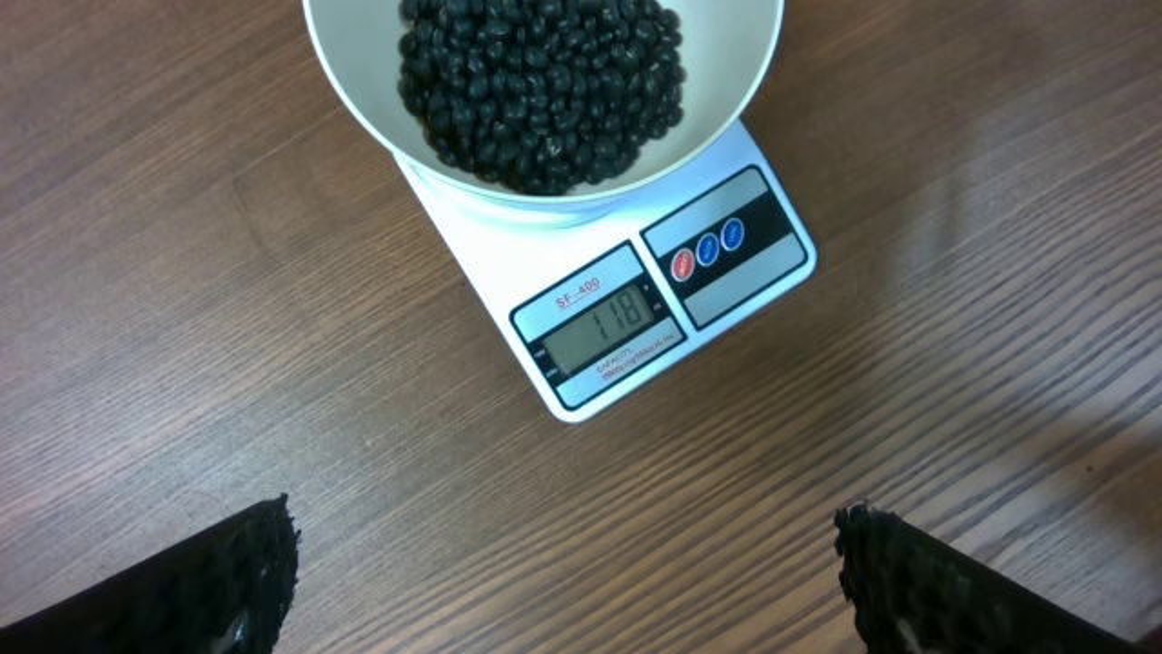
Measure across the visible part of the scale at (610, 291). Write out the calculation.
Real size: about 15.0 cm
Edge pixels: (482, 299), (749, 136)
Size in pixels = sqrt((749 - 482)^2 + (299 - 136)^2) = 313 px
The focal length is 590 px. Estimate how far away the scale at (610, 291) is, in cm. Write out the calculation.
Depth = focal length * real size / size in pixels = 590 * 15.0 / 313 = 28.3 cm
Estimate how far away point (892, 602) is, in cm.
8.6
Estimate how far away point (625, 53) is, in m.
0.250
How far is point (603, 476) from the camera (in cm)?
29.2
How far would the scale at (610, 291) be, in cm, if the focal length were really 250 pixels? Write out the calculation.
Depth = focal length * real size / size in pixels = 250 * 15.0 / 313 = 12.0 cm
